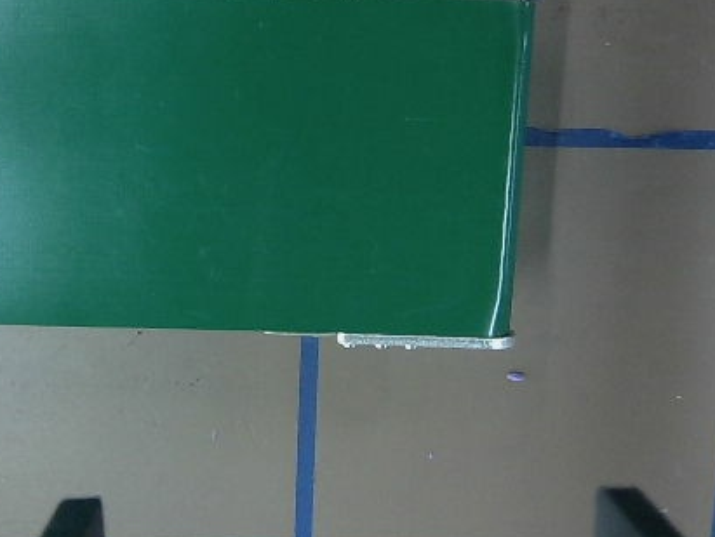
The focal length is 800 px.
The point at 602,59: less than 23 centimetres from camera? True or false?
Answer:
False
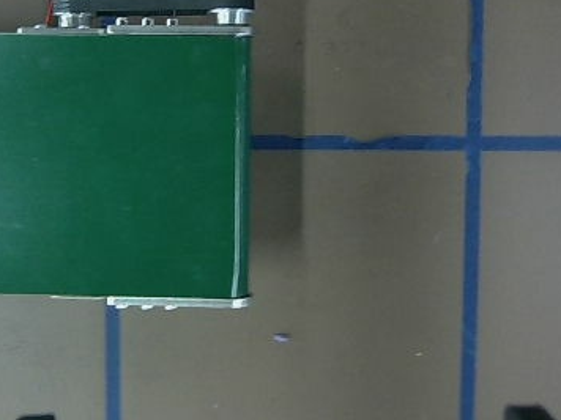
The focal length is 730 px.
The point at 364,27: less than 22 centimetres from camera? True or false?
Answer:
False
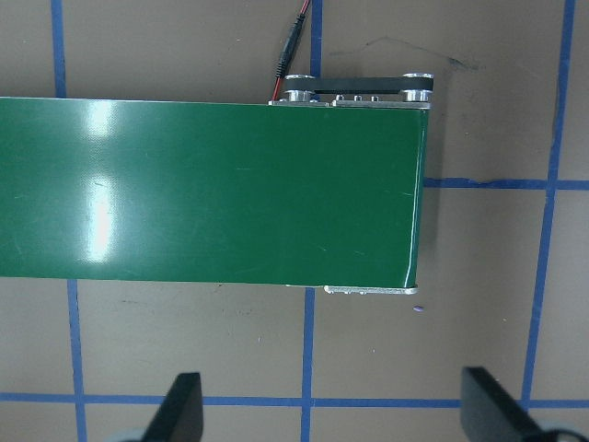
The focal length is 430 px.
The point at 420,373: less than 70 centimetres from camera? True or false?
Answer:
True
